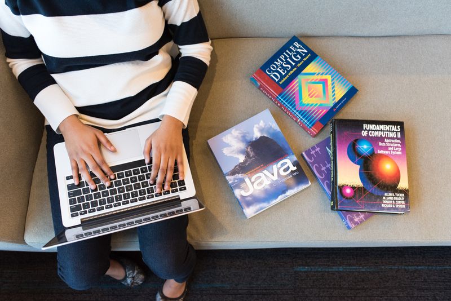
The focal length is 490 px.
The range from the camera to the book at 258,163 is 1.28 m.
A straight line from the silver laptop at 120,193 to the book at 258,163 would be 0.36 m long.
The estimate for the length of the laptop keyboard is 0.27 m.
